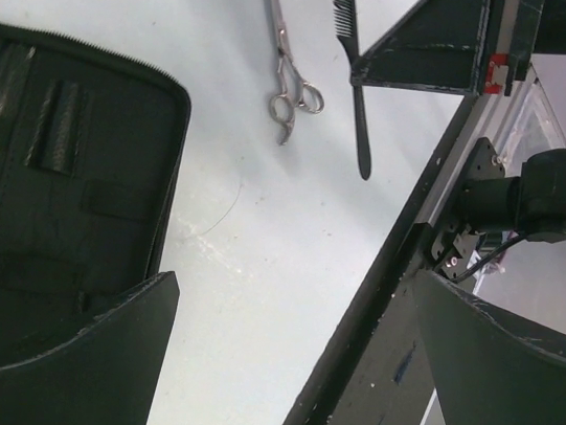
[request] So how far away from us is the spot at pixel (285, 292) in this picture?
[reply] It's roughly 34.1 cm from the lens.
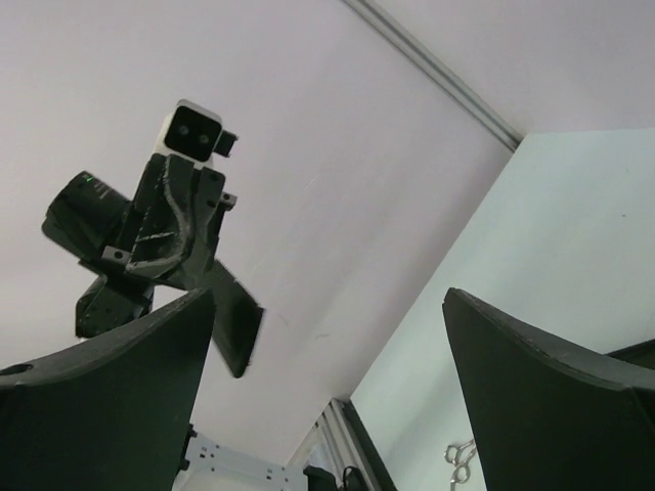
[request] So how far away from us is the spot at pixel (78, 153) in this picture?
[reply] It's roughly 70.9 cm from the lens.
